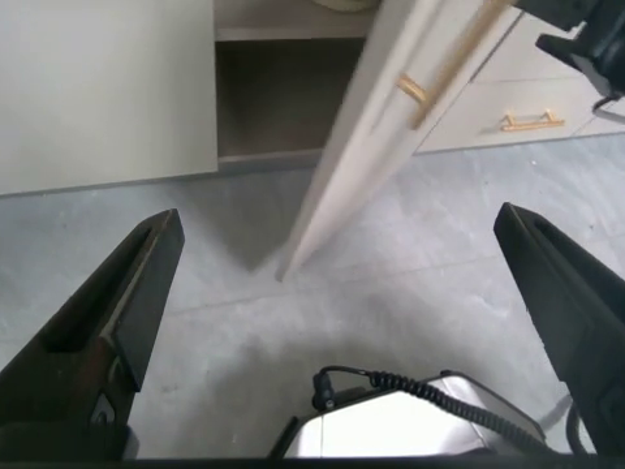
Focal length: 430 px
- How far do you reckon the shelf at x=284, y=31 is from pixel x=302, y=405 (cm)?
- 60.1 cm.
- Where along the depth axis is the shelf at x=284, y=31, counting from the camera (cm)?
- 53.2 cm.
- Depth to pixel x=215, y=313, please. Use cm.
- 78.2 cm.
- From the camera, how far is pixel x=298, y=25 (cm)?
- 53.6 cm.
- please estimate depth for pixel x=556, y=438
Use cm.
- 82.5 cm.
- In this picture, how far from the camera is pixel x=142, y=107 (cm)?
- 56.5 cm.
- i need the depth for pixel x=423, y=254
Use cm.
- 90.8 cm.
